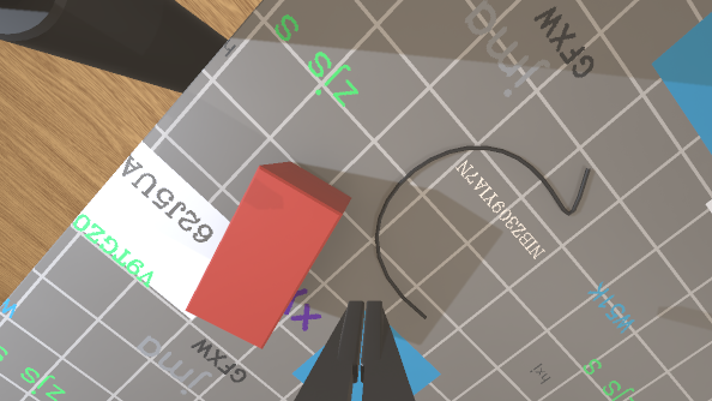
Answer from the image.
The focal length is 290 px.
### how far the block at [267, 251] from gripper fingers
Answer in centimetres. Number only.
7.6

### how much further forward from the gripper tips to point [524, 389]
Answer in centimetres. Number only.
11.3

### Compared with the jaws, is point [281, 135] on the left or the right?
left

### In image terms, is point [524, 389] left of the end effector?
no

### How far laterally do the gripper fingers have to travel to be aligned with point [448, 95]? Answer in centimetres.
5.6 right

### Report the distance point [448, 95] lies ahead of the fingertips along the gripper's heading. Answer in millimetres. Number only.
109

